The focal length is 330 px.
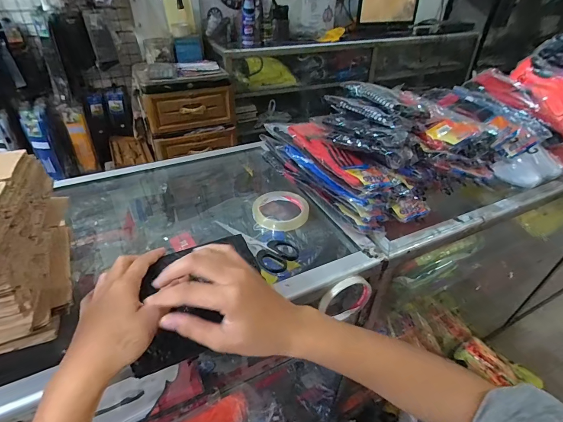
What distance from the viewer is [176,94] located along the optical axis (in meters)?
1.523

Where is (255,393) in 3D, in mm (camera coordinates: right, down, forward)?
(-82, 564, 1012)

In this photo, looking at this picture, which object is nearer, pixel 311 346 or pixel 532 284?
pixel 311 346

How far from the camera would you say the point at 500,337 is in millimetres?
1607

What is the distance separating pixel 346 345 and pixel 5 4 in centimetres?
197.4

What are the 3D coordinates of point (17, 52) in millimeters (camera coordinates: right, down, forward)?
(-1221, -733, 1516)

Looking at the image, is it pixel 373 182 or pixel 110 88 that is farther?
pixel 110 88

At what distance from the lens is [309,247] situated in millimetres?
593

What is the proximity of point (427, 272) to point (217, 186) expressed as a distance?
1696 mm

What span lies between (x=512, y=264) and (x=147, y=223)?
180.5 cm

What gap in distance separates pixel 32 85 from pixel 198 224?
61.82 inches

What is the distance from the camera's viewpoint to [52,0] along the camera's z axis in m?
1.469

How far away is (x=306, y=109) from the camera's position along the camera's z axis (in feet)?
6.672

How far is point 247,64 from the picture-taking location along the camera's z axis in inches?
70.24

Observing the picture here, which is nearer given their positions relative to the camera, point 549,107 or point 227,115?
point 549,107

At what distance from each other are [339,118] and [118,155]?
55.56 inches

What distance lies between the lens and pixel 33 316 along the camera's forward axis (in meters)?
0.358

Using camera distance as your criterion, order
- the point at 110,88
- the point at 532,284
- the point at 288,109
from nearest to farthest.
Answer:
the point at 532,284
the point at 110,88
the point at 288,109

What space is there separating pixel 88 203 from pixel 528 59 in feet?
6.491

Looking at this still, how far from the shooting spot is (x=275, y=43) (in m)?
1.780

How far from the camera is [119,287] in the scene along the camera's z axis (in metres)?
0.304

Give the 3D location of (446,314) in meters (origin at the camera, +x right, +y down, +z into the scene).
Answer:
(0.652, 0.408, 1.295)

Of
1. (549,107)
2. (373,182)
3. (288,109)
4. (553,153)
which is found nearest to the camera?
(373,182)
